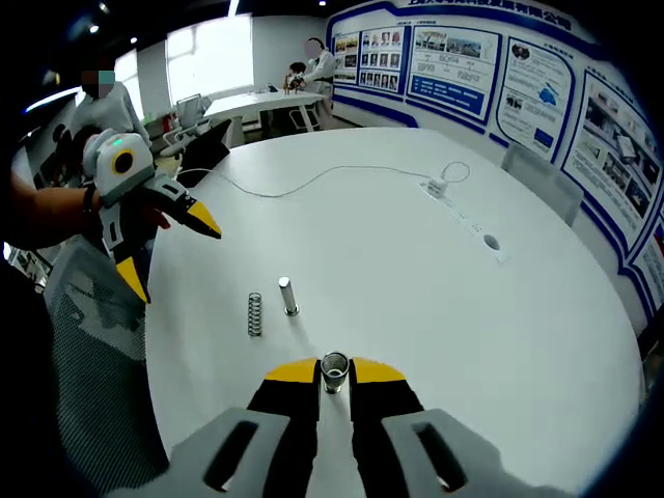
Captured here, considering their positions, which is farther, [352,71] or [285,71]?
[285,71]

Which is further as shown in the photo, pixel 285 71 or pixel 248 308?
pixel 285 71

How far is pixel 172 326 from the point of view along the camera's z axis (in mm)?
217

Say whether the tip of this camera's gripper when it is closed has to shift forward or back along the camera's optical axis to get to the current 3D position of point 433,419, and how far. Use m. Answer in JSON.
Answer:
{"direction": "back", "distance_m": 0.078}

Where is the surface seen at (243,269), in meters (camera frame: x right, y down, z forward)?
(-0.129, 0.018, 0.287)

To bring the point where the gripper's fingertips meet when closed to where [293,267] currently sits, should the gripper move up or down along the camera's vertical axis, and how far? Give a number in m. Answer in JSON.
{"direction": "up", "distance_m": 0.047}

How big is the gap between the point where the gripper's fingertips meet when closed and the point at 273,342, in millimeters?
124

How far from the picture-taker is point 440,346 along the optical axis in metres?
0.220

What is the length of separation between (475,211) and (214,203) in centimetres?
57.2

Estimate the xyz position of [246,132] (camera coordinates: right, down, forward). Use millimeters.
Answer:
(-1631, -2269, 3289)

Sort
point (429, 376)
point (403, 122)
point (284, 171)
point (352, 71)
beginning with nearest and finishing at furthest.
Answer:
point (429, 376)
point (284, 171)
point (403, 122)
point (352, 71)

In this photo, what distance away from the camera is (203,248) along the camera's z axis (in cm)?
31.1

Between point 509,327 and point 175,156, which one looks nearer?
point 509,327

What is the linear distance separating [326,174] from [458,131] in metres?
2.159

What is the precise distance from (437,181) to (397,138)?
43.2 centimetres

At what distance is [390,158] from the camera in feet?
1.873

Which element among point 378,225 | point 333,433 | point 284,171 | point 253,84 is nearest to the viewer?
point 333,433

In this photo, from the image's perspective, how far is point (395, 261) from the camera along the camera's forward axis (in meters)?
0.306

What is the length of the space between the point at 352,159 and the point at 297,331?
0.475 meters

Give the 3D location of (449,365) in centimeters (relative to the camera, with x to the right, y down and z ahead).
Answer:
(13.0, 12.4, 20.3)

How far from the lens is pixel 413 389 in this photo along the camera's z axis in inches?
7.39

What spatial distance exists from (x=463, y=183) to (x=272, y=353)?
1.977 ft

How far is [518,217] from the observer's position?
1.403 ft

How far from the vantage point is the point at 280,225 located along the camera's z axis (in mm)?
351

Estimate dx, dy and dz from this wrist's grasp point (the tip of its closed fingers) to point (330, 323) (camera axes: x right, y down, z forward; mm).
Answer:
(-10, 14, 115)

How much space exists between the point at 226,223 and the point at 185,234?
87 mm

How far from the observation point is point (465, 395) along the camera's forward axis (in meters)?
0.176
